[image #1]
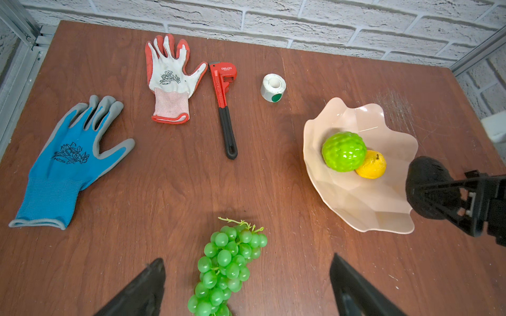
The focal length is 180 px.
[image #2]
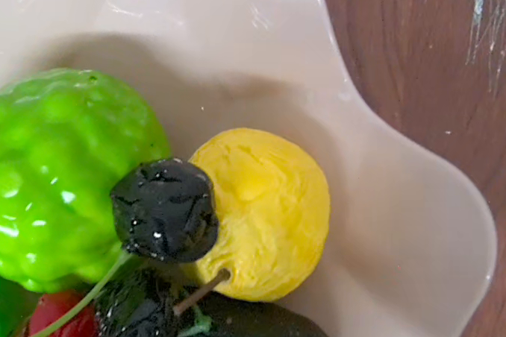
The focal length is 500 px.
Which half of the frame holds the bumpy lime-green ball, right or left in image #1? Right.
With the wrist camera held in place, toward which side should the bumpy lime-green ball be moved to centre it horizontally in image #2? Right.
